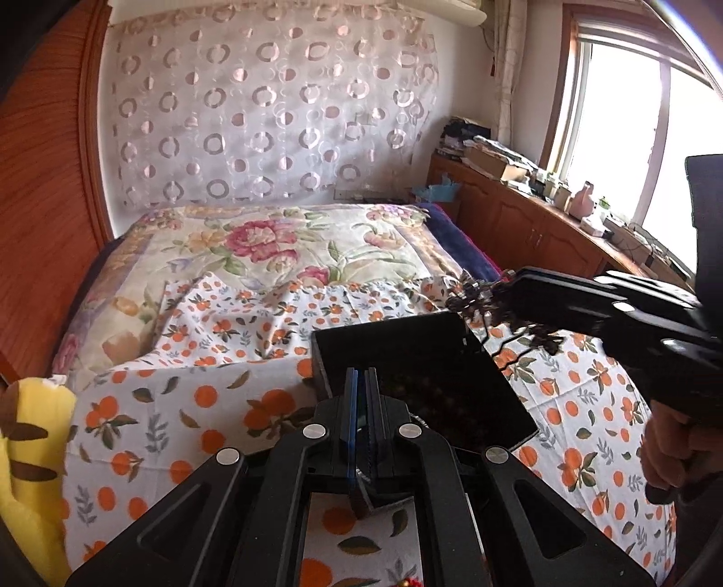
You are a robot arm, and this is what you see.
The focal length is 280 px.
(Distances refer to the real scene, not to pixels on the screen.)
Q1. What's the straight distance from pixel <300, 137> over to pixel <198, 111>?
A1. 725mm

Q2. Pixel <165, 217> or pixel <300, 137>: which one is nearer the camera?
A2. pixel <165, 217>

Q3. Distance of pixel <189, 304> from the lens?
A3. 582mm

Q4. Compute the depth of pixel <330, 207> in camera coordinates.
A4. 1203mm

